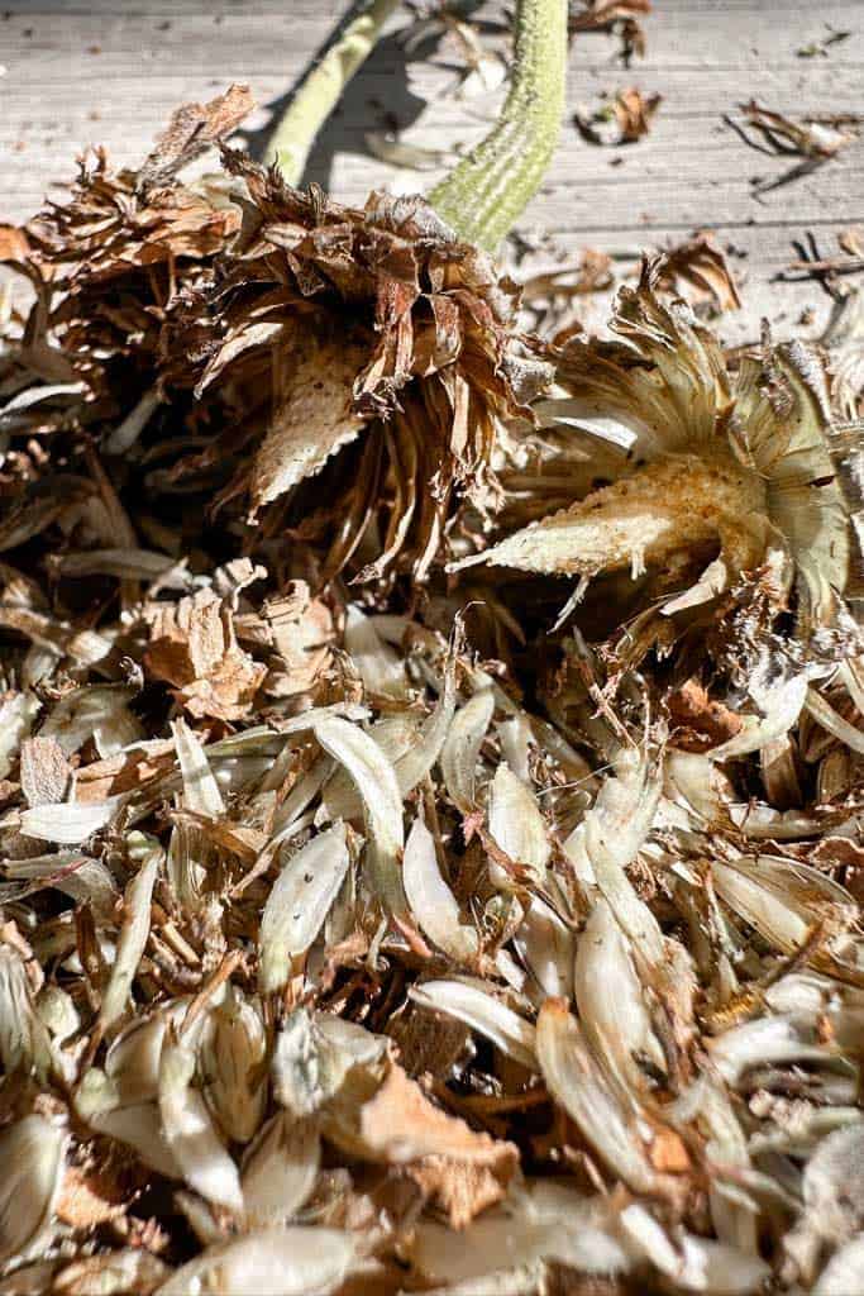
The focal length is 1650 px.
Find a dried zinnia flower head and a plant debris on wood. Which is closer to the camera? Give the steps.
Dried zinnia flower head: pixel (356, 368), depth ≈ 16.7 cm
Plant debris on wood: pixel (619, 118), depth ≈ 22.1 cm
Compare the depths: 16.7 < 22.1
Answer: dried zinnia flower head
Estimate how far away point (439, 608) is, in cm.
18.0
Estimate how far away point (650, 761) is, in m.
0.162
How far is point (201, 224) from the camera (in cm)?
17.3
